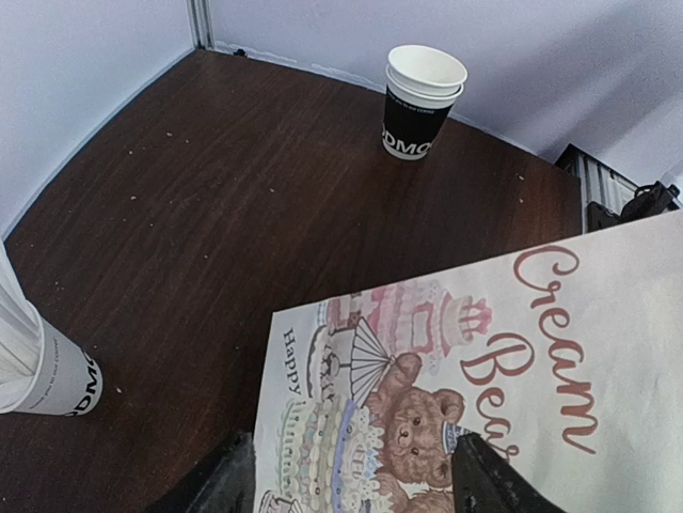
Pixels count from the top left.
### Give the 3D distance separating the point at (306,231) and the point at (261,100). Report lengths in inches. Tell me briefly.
My estimate is 9.4 inches.

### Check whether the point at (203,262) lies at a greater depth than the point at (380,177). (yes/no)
No

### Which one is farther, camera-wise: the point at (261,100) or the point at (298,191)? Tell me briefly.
The farther one is the point at (261,100).

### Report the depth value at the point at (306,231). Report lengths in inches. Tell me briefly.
About 14.7 inches from the camera.

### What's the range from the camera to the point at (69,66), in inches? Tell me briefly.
It's roughly 13.7 inches from the lens.

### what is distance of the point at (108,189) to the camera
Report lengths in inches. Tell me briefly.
Looks like 14.8 inches.

